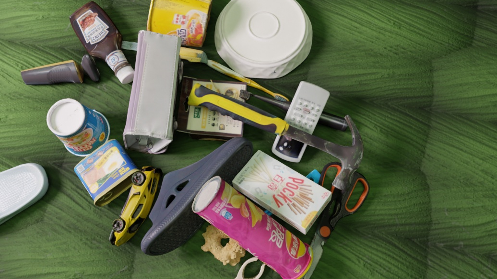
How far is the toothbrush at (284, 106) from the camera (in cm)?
83.4
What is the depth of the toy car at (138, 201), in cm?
79.5
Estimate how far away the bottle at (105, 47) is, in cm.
92.2
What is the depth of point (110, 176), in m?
0.798
